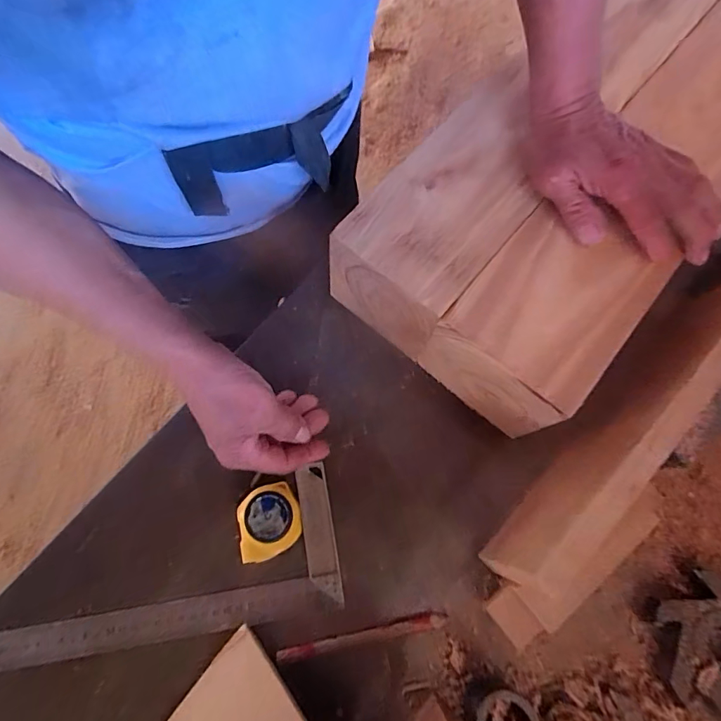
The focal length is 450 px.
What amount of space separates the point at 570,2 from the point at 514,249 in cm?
17.5

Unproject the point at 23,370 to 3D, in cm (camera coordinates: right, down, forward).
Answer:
(-96.1, 2.6, 122.2)

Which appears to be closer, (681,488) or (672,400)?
(672,400)

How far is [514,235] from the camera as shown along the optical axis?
0.386 meters

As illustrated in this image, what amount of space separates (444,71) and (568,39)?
1.518 m

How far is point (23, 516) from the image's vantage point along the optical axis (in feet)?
3.605

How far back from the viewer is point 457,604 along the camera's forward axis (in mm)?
406

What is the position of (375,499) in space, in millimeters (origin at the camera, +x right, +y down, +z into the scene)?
(12, 127, 428)

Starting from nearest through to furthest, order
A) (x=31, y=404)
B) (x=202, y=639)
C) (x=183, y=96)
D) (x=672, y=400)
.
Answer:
1. (x=183, y=96)
2. (x=672, y=400)
3. (x=202, y=639)
4. (x=31, y=404)

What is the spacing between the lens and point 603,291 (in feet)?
1.220

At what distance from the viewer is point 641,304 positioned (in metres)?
0.372

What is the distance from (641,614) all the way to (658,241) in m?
0.313

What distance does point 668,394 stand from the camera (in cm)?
35.1

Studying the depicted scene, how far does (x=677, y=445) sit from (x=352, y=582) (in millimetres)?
273

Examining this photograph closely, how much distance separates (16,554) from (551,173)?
1390 millimetres

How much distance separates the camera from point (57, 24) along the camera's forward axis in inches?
7.05

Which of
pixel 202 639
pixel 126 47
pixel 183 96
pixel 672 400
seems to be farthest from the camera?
pixel 202 639

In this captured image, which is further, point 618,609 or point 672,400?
point 618,609

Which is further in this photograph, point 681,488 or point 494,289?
point 681,488

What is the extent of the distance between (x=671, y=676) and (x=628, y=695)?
3.7 cm

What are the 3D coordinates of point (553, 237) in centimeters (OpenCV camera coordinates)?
(16.0, -10.5, 38.4)

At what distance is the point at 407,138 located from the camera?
1.551 metres

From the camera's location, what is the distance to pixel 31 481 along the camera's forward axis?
43.86 inches
